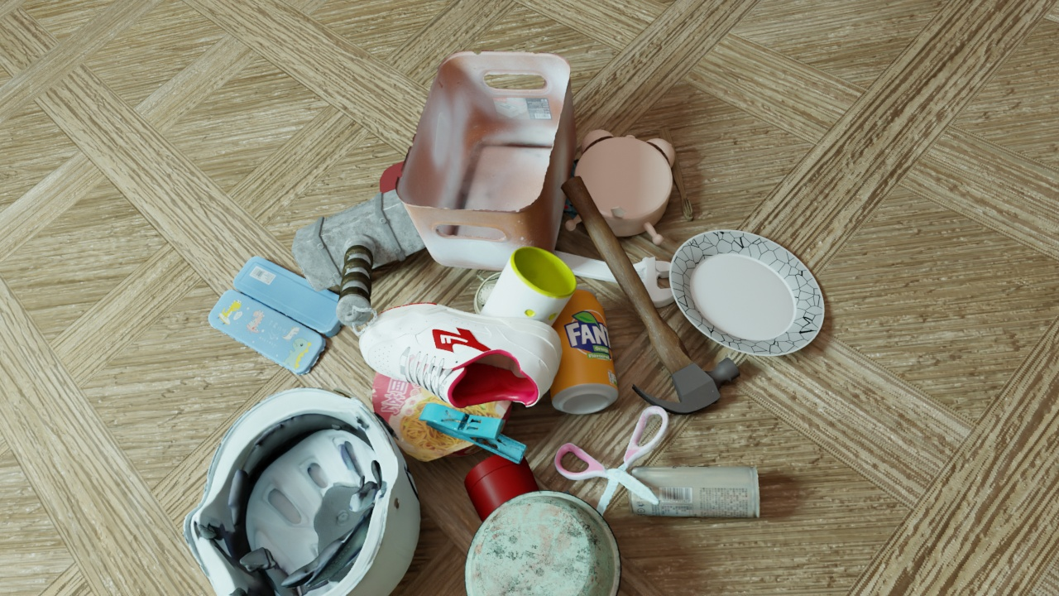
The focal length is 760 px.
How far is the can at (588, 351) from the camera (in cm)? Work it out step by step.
Opposite edges: (584, 290), (584, 414)
Actual size ≈ 15.0 cm
Apparent size = 414 - 290 = 124 px
Distance from the camera = focal length · actual size / apparent size = 760 · 15.0 / 124 = 91.9 cm
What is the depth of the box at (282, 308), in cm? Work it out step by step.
Opposite edges: (236, 275), (338, 332)
Actual size ≈ 16.7 cm
Apparent size = √((338 - 236)² + (332 - 275)²) = 117 px
Distance from the camera = focal length · actual size / apparent size = 760 · 16.7 / 117 = 108.5 cm
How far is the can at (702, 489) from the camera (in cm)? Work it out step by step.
Opposite edges: (630, 493), (759, 493)
Actual size ≈ 13.9 cm
Apparent size = 759 - 630 = 129 px
Distance from the camera = focal length · actual size / apparent size = 760 · 13.9 / 129 = 81.9 cm
